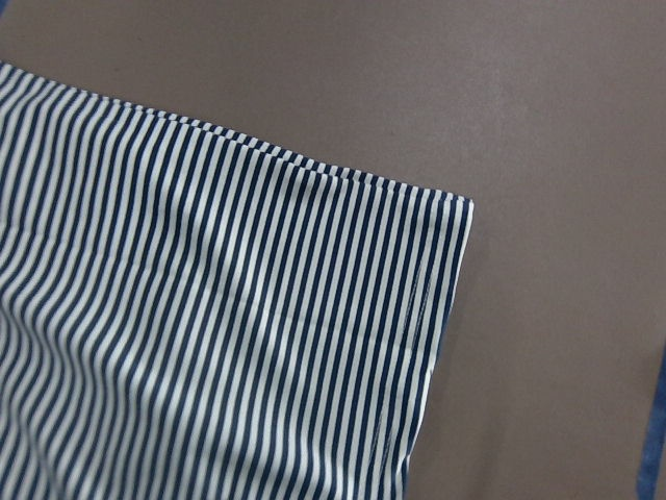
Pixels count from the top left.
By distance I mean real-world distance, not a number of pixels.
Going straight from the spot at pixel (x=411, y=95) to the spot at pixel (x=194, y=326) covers 17 centimeters.
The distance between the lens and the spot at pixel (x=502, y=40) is 28 centimeters.
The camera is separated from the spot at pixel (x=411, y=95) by 27 centimeters.
